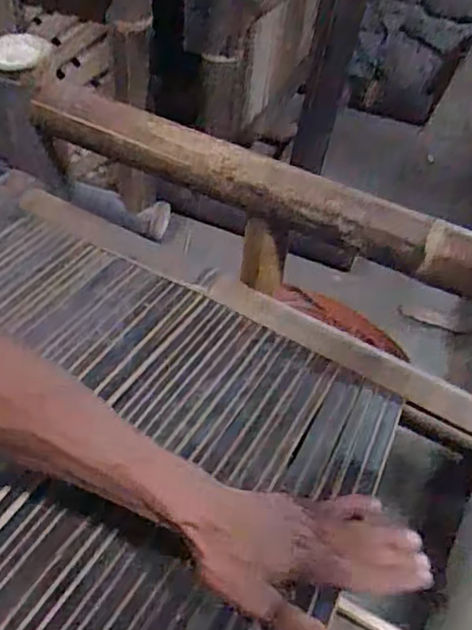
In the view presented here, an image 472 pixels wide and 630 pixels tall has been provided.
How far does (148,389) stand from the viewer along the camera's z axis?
598 mm

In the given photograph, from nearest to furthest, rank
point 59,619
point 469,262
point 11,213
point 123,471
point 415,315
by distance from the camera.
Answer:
1. point 123,471
2. point 59,619
3. point 469,262
4. point 11,213
5. point 415,315

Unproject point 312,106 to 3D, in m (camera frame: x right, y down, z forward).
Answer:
(0.180, -0.491, 1.551)

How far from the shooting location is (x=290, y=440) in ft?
1.878

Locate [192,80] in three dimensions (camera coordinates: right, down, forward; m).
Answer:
(-0.079, -0.413, 1.158)

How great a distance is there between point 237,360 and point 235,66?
655mm

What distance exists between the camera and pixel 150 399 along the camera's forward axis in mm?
591

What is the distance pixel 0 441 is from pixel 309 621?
0.716 feet

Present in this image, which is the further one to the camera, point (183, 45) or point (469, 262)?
point (183, 45)

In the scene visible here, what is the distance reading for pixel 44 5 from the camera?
1.051m

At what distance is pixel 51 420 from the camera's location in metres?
0.365

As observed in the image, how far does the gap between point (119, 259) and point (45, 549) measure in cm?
33.9

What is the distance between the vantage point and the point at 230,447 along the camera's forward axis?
1.856 ft

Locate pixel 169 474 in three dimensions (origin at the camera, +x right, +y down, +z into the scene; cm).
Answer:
(-4.2, 10.2, 40.0)

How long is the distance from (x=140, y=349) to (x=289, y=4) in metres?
0.827

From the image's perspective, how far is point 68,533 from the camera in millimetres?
487

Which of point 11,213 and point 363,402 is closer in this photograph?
point 363,402

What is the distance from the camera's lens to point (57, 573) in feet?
1.533

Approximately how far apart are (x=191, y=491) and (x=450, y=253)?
33.9 centimetres

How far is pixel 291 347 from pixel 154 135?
259 mm

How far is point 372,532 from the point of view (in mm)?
469

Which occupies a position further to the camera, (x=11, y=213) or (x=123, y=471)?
(x=11, y=213)

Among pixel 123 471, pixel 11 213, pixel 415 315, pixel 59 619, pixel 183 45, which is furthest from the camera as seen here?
pixel 415 315
